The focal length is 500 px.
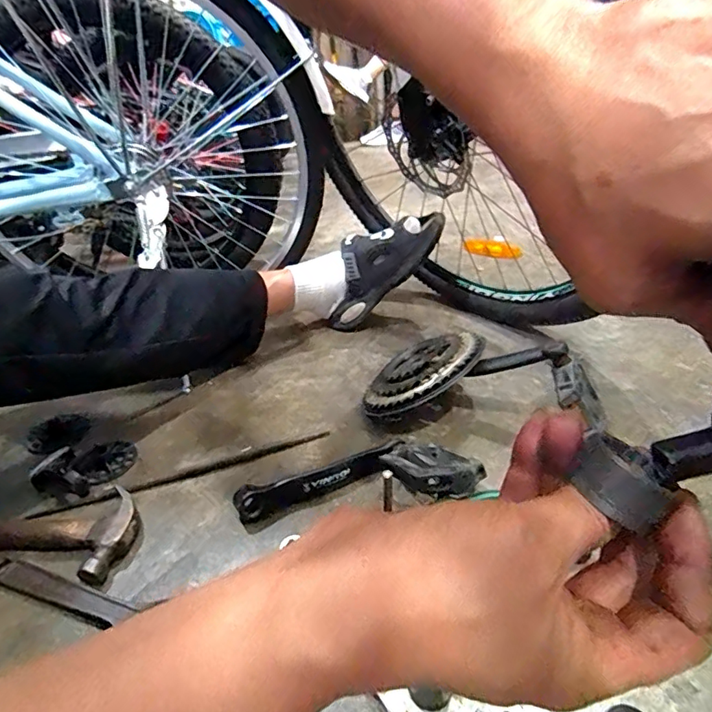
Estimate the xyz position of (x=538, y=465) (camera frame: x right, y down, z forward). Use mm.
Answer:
(78, 47, 213)

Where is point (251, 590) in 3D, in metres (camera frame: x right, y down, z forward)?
(-0.033, 0.075, 0.159)

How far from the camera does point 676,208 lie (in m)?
0.140

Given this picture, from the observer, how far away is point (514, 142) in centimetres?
16.3

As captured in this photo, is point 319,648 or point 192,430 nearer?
point 319,648

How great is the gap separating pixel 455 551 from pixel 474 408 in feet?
1.688

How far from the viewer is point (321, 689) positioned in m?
0.141

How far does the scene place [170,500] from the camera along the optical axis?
561 mm

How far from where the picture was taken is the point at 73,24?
0.743 m

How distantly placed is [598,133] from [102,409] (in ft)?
2.469

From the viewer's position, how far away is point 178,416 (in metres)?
0.701

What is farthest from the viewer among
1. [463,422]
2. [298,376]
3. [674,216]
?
[298,376]

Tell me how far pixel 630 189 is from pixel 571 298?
600 mm

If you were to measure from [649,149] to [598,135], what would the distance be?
14 millimetres

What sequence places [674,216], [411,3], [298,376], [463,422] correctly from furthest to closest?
[298,376], [463,422], [411,3], [674,216]

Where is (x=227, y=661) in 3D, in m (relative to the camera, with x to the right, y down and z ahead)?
(-0.035, 0.085, 0.138)

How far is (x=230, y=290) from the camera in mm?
728

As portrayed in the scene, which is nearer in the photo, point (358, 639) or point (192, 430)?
point (358, 639)

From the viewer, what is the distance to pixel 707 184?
0.134m

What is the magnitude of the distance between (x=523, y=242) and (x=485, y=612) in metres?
0.636

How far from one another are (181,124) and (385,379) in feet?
1.814

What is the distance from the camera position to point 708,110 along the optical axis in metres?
0.133

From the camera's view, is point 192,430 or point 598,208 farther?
point 192,430
